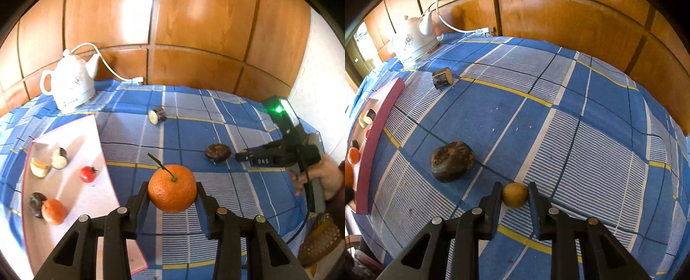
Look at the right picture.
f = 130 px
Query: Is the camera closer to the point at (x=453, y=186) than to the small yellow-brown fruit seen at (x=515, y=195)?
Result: No
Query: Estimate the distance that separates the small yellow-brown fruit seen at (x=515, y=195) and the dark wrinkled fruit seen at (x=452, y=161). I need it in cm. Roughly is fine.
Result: Roughly 6 cm.
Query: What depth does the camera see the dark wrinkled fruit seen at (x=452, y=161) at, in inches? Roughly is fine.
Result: It's about 4 in away.
